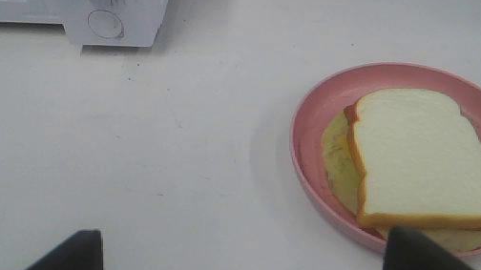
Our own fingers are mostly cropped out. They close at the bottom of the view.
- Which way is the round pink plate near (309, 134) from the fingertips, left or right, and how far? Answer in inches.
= right: 2.7
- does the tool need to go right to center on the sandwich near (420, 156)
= Yep.
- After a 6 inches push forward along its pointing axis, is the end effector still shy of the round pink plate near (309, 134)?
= Yep.
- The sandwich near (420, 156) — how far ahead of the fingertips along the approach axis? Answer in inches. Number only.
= 9.5
